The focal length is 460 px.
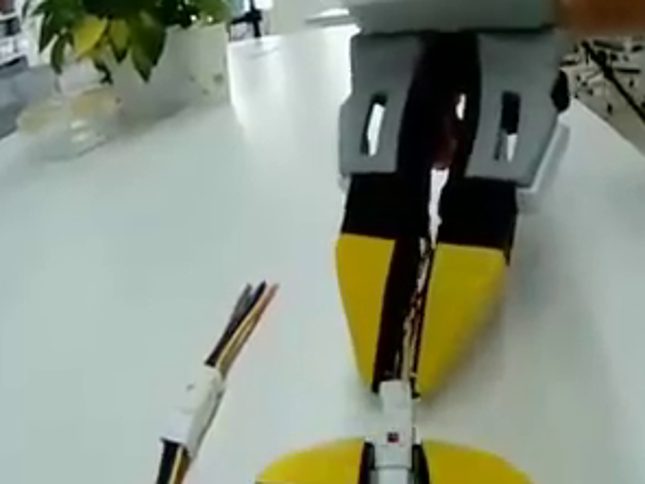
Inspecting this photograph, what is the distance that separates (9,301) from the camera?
24.9 cm

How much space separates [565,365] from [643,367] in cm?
3.0

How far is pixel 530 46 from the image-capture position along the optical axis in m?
0.139

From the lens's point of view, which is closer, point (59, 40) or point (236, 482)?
point (236, 482)

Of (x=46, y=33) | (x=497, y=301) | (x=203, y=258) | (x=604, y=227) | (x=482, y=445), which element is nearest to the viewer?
(x=482, y=445)

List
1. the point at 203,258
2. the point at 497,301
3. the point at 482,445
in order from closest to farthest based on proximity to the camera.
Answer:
the point at 482,445
the point at 497,301
the point at 203,258

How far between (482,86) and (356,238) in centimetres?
6.8

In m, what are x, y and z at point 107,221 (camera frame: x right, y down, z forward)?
(-0.167, -0.015, 0.329)

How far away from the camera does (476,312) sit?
0.423ft

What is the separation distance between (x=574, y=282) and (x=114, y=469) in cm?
20.0

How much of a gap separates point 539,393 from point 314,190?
20.7 cm

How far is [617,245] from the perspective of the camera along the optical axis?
194 millimetres

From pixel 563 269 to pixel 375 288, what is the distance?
0.103 metres

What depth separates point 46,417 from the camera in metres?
0.161

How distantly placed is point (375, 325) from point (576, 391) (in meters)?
0.072

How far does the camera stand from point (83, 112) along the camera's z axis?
0.563 meters

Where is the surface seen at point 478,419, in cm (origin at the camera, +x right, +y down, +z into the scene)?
(4.8, 5.7, 13.3)

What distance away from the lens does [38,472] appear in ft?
0.446

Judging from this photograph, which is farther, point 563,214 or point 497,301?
point 563,214

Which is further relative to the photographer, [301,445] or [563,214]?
[563,214]

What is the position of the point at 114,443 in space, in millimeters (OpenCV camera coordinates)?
(-80, 74, 147)

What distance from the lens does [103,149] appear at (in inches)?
21.13

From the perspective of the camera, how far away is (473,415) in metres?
0.135
